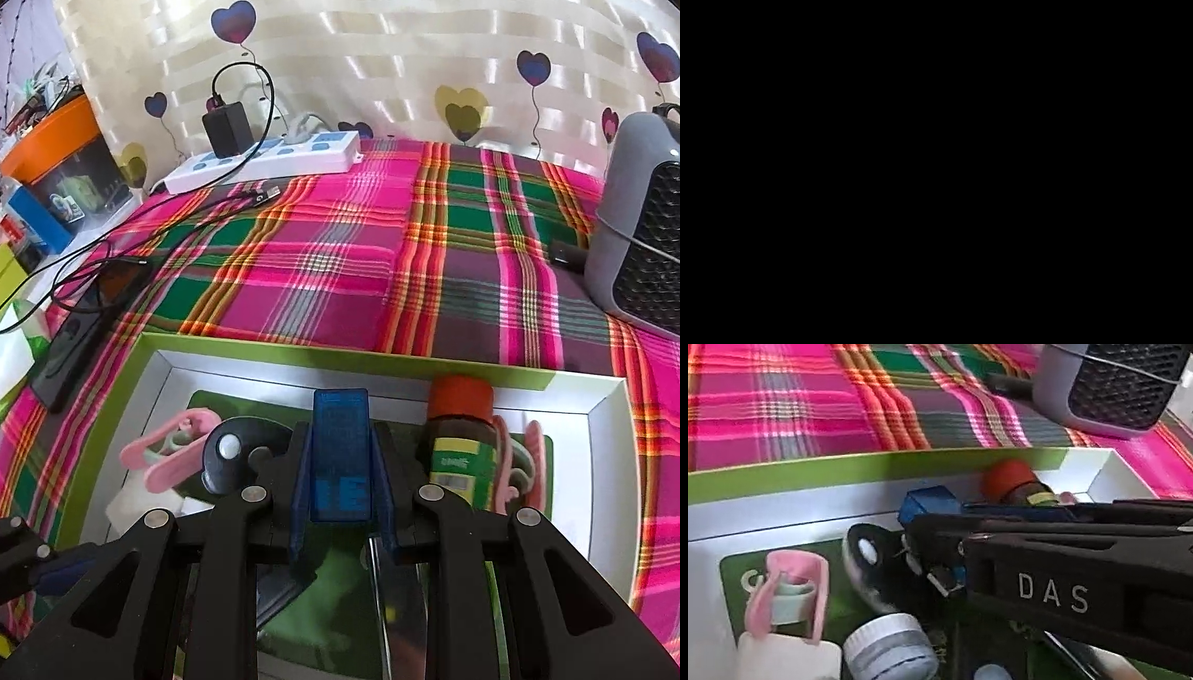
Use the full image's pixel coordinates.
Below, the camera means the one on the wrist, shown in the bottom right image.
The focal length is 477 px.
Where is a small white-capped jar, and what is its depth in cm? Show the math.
Location: (890, 656)
Endpoints: (852, 676), (927, 638)
Size in the image = √((927 - 852)² + (676 - 638)²) = 84 px
Actual size ≈ 2.6 cm
Depth = focal length · actual size / size in the image = 477 · 2.6 / 84 = 14.8 cm
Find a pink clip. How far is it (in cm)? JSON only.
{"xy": [790, 593], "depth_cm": 13.7}
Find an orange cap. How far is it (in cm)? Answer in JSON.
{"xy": [1014, 481], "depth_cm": 20.8}
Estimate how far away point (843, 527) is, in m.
0.198
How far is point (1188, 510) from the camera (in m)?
0.135
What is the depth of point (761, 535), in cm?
18.4
